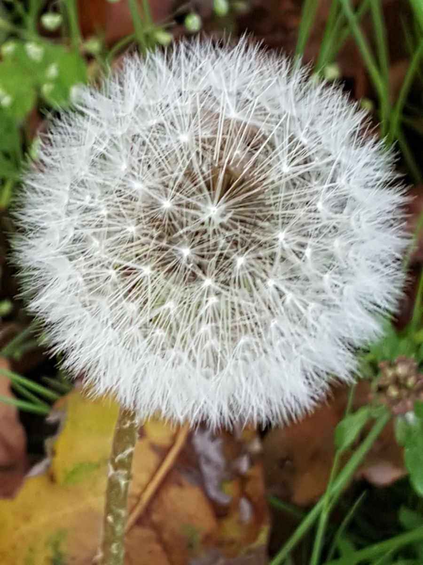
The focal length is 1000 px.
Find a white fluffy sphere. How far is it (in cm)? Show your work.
Pixel: (212, 234)
Edge pixels: (23, 189), (398, 282)
Size in the image = √((398 − 23)² + (282 − 189)²) = 386 px
Actual size ≈ 4.9 cm
Depth = focal length × actual size / size in the image = 1000 × 4.9 / 386 = 12.7 cm
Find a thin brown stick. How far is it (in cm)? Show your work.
Pixel: (158, 475)
Edge pixels: (126, 532), (189, 426)
Size in the image = √((189 − 126)² + (532 − 426)²) = 123 px
Actual size ≈ 1.9 cm
Depth = focal length × actual size / size in the image = 1000 × 1.9 / 123 = 15.4 cm
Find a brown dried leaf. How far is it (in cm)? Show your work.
Pixel: (316, 453)
Edge pixels: (264, 466), (394, 437)
Size in the image = √((394 − 264)² + (466 − 437)²) = 133 px
Actual size ≈ 2.1 cm
Depth = focal length × actual size / size in the image = 1000 × 2.1 / 133 = 15.8 cm
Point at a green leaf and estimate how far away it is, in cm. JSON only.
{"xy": [350, 428], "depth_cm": 13.4}
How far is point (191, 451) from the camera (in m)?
0.152
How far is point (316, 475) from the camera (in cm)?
15.6
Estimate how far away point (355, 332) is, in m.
0.132
